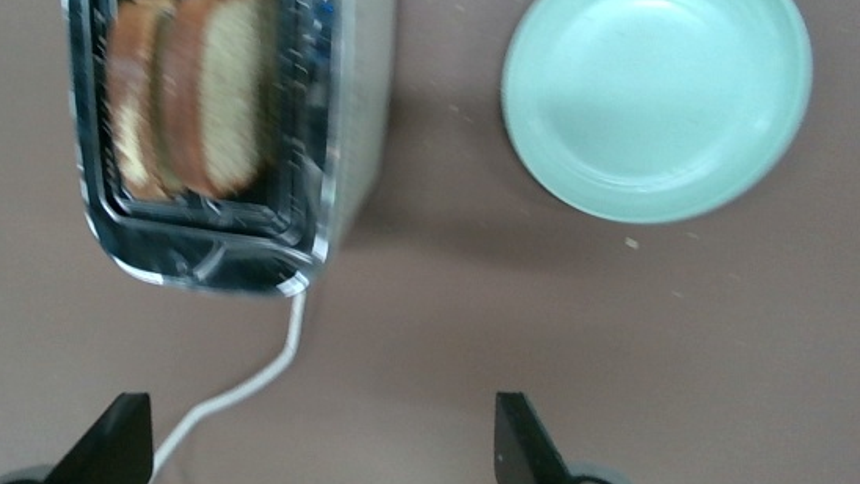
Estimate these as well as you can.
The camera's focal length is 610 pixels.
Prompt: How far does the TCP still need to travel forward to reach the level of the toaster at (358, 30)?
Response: 6.9 inches.

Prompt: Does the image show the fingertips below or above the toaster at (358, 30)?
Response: Below.

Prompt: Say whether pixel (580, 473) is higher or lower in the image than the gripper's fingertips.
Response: Lower.

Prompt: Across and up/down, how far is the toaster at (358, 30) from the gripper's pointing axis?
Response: Right: 0.3 inches, up: 5.0 inches.

